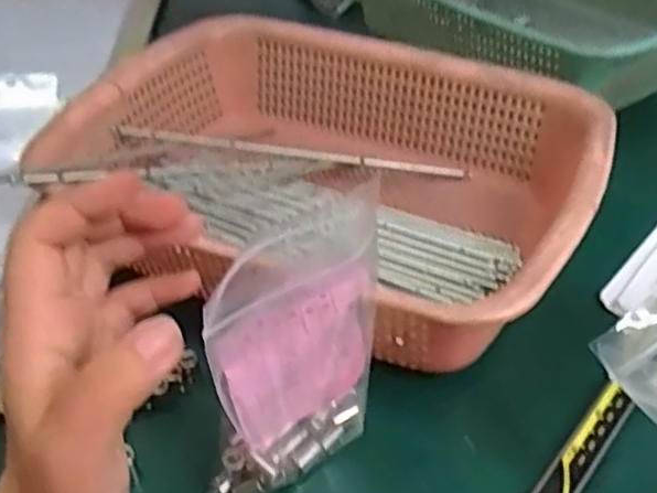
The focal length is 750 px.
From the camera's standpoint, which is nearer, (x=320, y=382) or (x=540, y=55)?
(x=320, y=382)

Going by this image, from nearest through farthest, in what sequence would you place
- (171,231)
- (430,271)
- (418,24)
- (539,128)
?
(171,231) → (430,271) → (539,128) → (418,24)

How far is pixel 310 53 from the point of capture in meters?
0.51

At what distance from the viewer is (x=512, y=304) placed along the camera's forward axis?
0.32m

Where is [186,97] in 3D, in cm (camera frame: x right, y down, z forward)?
(-9.8, -10.3, 52.4)

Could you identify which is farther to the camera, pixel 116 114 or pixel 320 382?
pixel 116 114

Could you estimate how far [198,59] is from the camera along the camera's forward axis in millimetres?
524

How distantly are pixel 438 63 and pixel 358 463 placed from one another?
0.884ft

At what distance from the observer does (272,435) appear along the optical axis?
0.34 m

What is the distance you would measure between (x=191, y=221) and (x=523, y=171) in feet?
0.90

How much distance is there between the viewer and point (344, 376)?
33.1 centimetres

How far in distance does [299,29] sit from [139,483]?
31.2 cm

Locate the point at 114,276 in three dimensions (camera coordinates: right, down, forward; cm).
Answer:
(-8.4, 1.2, 29.3)

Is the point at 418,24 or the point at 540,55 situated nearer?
the point at 540,55

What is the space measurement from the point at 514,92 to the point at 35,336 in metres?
0.33

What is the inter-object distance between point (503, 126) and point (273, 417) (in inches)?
9.86

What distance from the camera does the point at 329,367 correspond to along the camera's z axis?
32.2cm

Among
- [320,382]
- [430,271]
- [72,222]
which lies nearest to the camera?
[72,222]

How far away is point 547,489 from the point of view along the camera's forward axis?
326 millimetres

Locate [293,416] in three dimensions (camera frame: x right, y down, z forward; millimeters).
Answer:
(-16, 78, 339)

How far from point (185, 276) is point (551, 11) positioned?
501mm

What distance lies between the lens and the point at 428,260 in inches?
16.20

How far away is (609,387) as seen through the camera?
360mm
